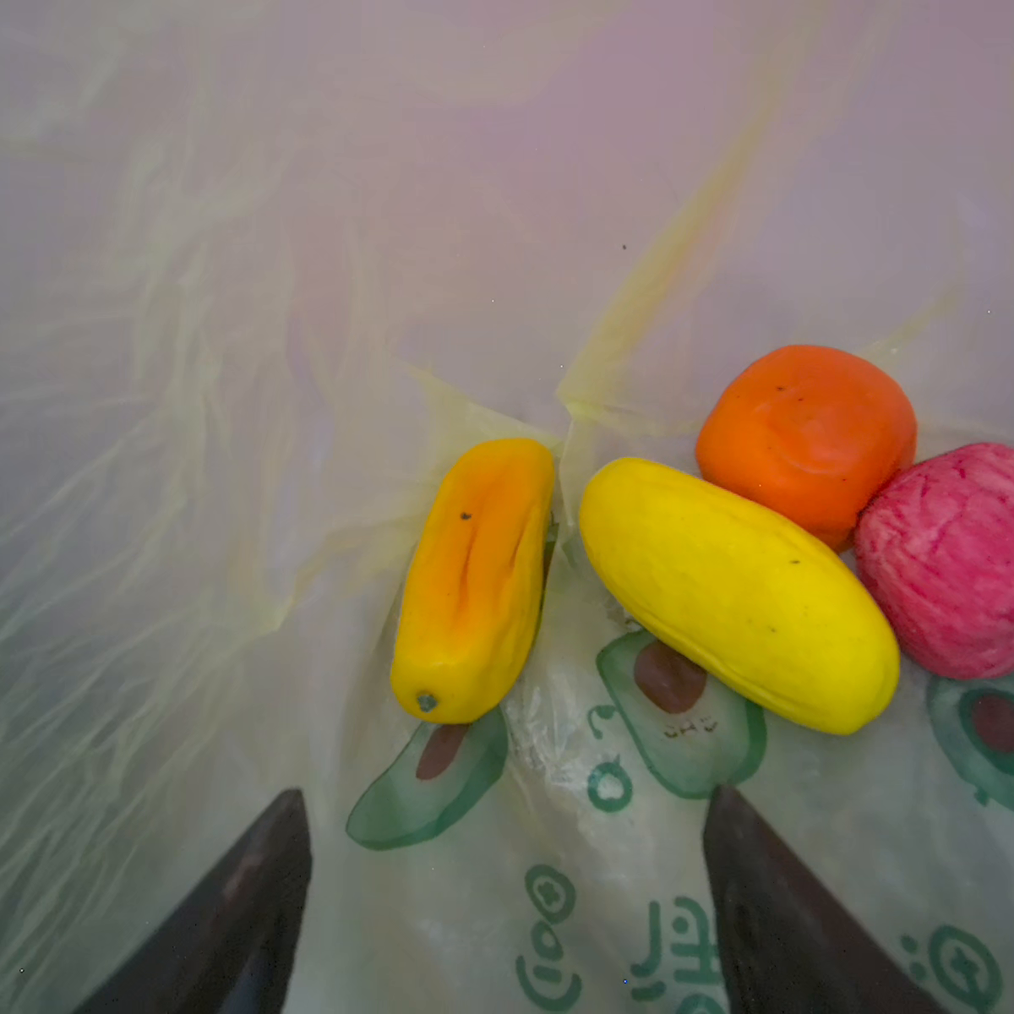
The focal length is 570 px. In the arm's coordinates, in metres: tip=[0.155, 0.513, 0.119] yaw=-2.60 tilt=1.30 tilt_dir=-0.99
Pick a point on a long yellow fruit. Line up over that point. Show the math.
Long yellow fruit: pixel (708, 564)
Spot straight below the gripper: (553, 960)
Error right in the image ≈ 0.063 m
Error up in the image ≈ 0.085 m
Image right, in the arm's axes = (cos(yaw), sin(yaw)) = (cos(-2.60), sin(-2.60)) = (-0.857, -0.516)
Image up, in the arm's axes = (-sin(yaw), cos(yaw)) = (0.516, -0.857)
Move = error right × image right + error up × image up = 0.063 × (-0.857, -0.516) + 0.085 × (0.516, -0.857) = (-0.010, -0.105) m
New position = tip + move = (0.155, 0.513) + (-0.010, -0.105) = (0.145, 0.408) m
Length of the move = √((-0.010)² + (-0.105)²) = 0.105 m
Lined up before the move (within 0.02 m)? 0.105 ≥ 0.02, so no
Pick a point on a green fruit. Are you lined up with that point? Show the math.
Green fruit: pixel (449, 762)
Spot straight below the gripper: (553, 960)
Error right in the image ≈ -0.032 m
Error up in the image ≈ 0.053 m
Image right, in the arm's axes = (cos(yaw), sin(yaw)) = (cos(-2.60), sin(-2.60)) = (-0.857, -0.516)
Image up, in the arm's axes = (-sin(yaw), cos(yaw)) = (0.516, -0.857)
Move = error right × image right + error up × image up = -0.032 × (-0.857, -0.516) + 0.053 × (0.516, -0.857) = (0.055, -0.029) m
New position = tip + move = (0.155, 0.513) + (0.055, -0.029) = (0.210, 0.484) m
Length of the move = √(0.055² + (-0.029)²) = 0.062 m
Lined up (within 0.02 m)? 0.062 ≥ 0.02, so no
